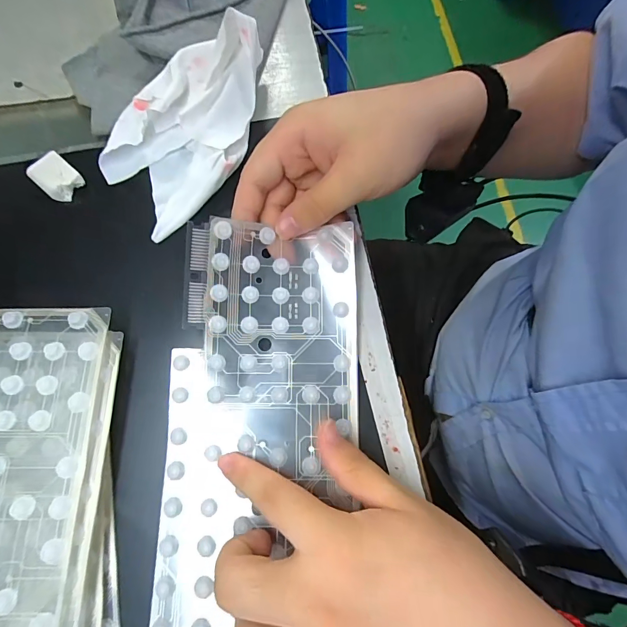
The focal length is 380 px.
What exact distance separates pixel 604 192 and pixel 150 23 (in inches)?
13.28

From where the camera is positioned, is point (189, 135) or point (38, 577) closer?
point (38, 577)

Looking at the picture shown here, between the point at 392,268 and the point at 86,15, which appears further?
the point at 392,268

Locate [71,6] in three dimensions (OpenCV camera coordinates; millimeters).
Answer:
(-206, -260, 315)

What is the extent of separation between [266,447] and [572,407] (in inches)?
7.55

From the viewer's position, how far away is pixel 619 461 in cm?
22.1

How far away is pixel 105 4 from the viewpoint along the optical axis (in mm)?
311

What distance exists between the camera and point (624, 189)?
8.21 inches

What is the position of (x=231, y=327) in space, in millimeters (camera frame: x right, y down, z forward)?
(-51, 8, 230)

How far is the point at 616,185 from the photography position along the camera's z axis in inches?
8.40

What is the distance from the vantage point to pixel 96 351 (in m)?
0.213

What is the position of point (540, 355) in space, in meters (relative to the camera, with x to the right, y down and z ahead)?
(0.162, 0.030, 0.273)

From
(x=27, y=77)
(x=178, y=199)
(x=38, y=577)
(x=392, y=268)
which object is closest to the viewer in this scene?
(x=38, y=577)

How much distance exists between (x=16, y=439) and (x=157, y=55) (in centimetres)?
28.1

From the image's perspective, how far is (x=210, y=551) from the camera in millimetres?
202

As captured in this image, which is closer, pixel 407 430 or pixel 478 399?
pixel 407 430

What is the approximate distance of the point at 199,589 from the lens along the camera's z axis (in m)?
0.196

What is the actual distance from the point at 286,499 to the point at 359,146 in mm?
187

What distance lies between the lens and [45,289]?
46.8cm

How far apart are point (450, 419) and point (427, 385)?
59 millimetres

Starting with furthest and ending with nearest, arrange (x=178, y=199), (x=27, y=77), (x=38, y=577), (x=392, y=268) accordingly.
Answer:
(x=392, y=268) → (x=27, y=77) → (x=178, y=199) → (x=38, y=577)

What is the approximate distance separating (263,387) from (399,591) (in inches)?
4.70

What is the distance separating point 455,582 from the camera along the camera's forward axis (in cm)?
15.4
